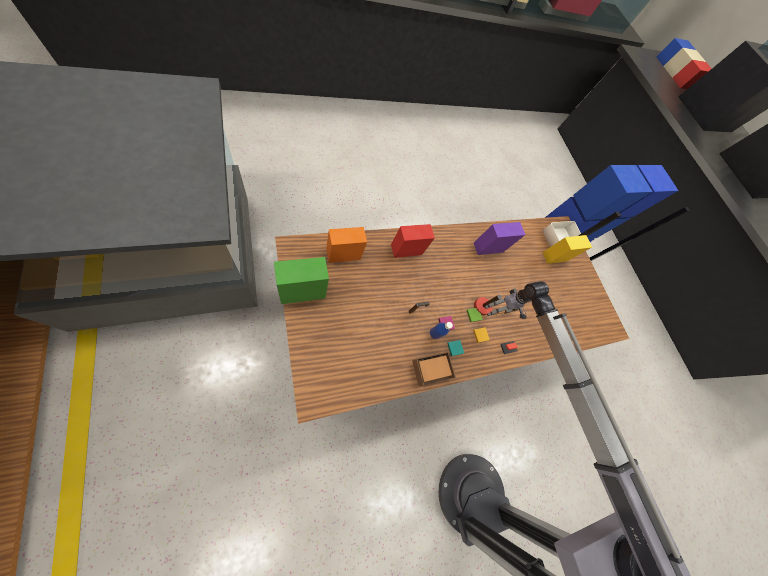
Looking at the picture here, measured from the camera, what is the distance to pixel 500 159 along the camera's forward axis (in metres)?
3.44

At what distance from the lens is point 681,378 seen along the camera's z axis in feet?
9.46

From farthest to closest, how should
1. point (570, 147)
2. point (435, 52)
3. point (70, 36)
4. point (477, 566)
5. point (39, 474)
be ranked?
point (570, 147)
point (435, 52)
point (70, 36)
point (477, 566)
point (39, 474)

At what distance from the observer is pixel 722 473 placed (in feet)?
8.52

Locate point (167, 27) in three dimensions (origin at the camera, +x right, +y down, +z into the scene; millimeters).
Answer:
(-1700, -2046, 2312)

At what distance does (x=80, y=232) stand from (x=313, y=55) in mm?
2562

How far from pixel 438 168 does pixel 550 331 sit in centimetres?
245.6

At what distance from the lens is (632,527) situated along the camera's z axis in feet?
3.14

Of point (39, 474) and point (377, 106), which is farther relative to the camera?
point (377, 106)

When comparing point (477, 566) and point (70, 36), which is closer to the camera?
point (477, 566)

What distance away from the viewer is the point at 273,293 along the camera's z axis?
2230 mm

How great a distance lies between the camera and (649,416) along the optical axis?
2.63 meters

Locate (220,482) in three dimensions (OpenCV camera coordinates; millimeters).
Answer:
(-969, 1152, 1744)

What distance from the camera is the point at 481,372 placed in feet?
5.22

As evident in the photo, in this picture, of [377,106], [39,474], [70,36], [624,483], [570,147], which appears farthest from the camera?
[570,147]

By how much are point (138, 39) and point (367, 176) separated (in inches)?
81.40

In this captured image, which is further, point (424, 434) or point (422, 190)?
point (422, 190)

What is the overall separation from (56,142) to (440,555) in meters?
2.97

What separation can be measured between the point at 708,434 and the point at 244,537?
3928mm

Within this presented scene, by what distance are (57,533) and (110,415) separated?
1.832 ft

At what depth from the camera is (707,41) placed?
3.67m

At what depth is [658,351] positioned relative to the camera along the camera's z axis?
2.94m

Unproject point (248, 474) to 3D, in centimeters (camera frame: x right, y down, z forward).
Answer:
(-82.4, 113.4, 179.0)
